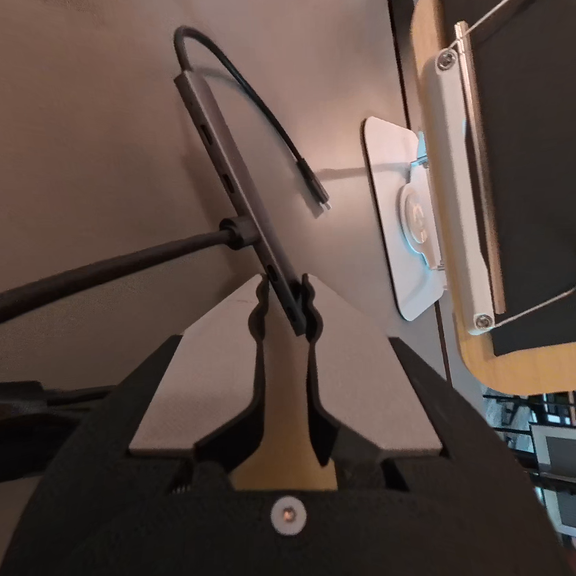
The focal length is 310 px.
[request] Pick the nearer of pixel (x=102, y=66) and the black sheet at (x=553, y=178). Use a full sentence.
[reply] Pixel (x=102, y=66) and the black sheet at (x=553, y=178) differ in depth, and the closer of them is pixel (x=102, y=66).
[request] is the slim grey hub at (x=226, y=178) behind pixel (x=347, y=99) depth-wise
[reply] No
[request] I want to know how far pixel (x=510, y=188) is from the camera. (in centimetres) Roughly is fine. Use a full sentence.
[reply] Relative to the camera, pixel (x=510, y=188) sits at a depth of 24 cm.
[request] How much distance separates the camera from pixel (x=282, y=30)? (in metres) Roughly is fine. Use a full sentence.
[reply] Pixel (x=282, y=30) lies at roughly 0.25 m from the camera.
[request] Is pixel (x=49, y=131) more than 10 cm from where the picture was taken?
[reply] Yes
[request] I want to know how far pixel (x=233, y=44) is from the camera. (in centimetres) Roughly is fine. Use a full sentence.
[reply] Pixel (x=233, y=44) is at a depth of 21 cm.
